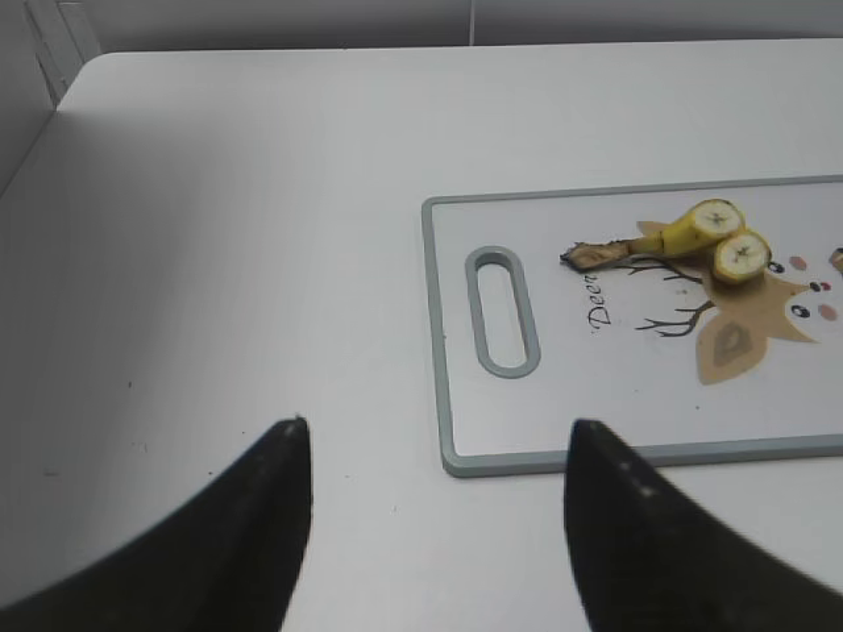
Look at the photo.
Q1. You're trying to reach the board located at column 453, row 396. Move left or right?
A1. Pretty sure it's right.

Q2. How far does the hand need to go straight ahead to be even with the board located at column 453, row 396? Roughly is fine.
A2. It's 0.24 m.

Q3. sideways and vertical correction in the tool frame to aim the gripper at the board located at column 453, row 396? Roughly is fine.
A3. The gripper should go 0.01 m right and 0.12 m down.

